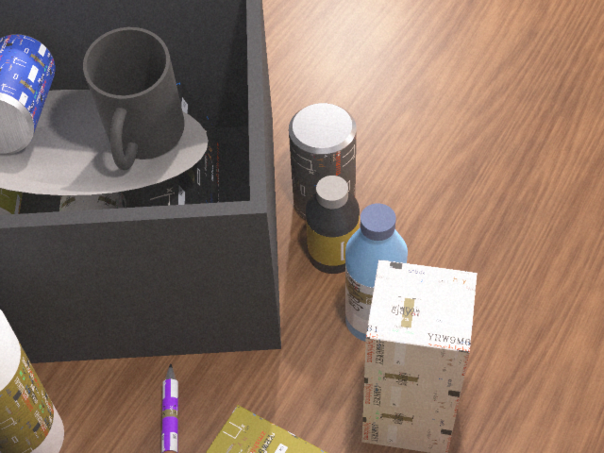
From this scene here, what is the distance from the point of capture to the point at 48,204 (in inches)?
41.45

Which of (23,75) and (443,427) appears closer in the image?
(443,427)

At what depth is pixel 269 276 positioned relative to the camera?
0.84 metres

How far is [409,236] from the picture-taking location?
3.331 ft

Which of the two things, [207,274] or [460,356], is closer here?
[460,356]

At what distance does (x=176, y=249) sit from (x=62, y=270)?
101 millimetres

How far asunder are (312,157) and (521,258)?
24.2cm

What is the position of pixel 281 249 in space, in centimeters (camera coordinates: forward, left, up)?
(101.1, 2.1, -2.4)

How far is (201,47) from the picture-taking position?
1.01 meters

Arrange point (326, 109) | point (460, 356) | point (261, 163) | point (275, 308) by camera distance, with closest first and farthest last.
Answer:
point (460, 356)
point (261, 163)
point (275, 308)
point (326, 109)

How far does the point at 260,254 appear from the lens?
0.81 metres

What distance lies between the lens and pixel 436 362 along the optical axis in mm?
740

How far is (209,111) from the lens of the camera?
1087 mm

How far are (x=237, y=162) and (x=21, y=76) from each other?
26.7 centimetres

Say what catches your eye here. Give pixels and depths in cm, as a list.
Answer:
- mug [140,113]: 85.4 cm
- bottle [330,224]: 92.8 cm

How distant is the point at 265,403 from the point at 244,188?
25.5cm

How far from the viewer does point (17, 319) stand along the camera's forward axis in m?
0.88

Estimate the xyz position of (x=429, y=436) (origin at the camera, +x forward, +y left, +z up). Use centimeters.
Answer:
(84.7, -11.1, -18.2)
